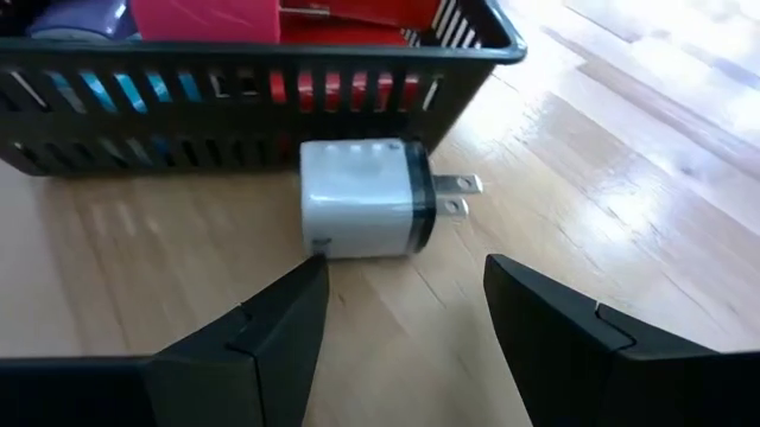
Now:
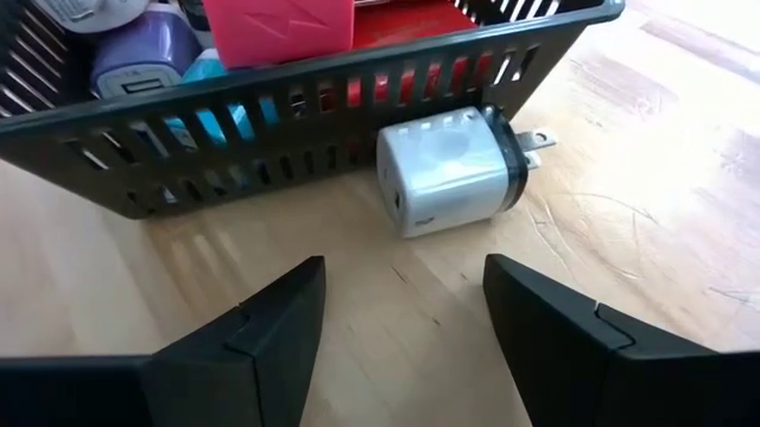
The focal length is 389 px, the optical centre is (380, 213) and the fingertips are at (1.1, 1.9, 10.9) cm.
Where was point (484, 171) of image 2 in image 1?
[389, 201]
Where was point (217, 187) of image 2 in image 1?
[119, 159]
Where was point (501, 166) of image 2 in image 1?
[407, 200]
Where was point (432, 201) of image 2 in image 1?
[330, 219]
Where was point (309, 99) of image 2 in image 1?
[229, 84]
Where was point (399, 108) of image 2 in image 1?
[325, 113]
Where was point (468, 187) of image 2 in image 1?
[369, 214]
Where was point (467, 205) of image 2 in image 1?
[368, 234]
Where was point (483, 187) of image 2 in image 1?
[386, 218]
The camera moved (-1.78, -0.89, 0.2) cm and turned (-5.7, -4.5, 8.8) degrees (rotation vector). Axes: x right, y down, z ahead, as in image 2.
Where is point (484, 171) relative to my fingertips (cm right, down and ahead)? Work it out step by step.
In image 1: (389, 201)
Lens distortion: small
With the camera's turn undone = (389, 201) rotated by (5.7, 4.5, -8.8) degrees = (415, 158)
Shift in x = 415 - 484 = -69 px
Pixels from centre = 415 - 380 = 35 px
Depth = (focal length * move right - pixels from centre * move ahead) / shift = (389 * (-1.78) - 35 * 0.2) / (-69) = (-692.42 - 7) / (-69) = -699.42 / (-69) = 10.1 cm
Right of the camera = (x - centre x) * depth / focal length = (484 - 380) * 10.1 / 389 = 2.7 cm
Down from the camera = (y - centre y) * depth / focal length = (171 - 213) * 10.1 / 389 = -1.1 cm
From the fingertips = (right, down, depth) - fingertips = (2.7, -1.1, 10.1) - (1.1, 1.9, 10.9) = (1.6, -3.0, -0.8) cm
Between the fingers? no
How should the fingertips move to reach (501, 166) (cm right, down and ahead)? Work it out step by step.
In image 1: (407, 200)
Lens distortion: small
With the camera's turn undone = (407, 200) rotated by (5.7, 4.5, -8.8) degrees = (433, 154)
Shift in x = 433 - 501 = -68 px
Pixels from centre = 433 - 380 = 53 px
Depth = (focal length * move right - pixels from centre * move ahead) / shift = (389 * (-1.78) - 53 * 0.2) / (-68) = (-692.42 - 10.6) / (-68) = -703.02 / (-68) = 10.3 cm
Right of the camera = (x - centre x) * depth / focal length = (501 - 380) * 10.3 / 389 = 3.2 cm
Down from the camera = (y - centre y) * depth / focal length = (166 - 213) * 10.3 / 389 = -1.2 cm
From the fingertips = (right, down, depth) - fingertips = (3.2, -1.2, 10.3) - (1.1, 1.9, 10.9) = (2.1, -3.1, -0.6) cm
Between the fingers? no
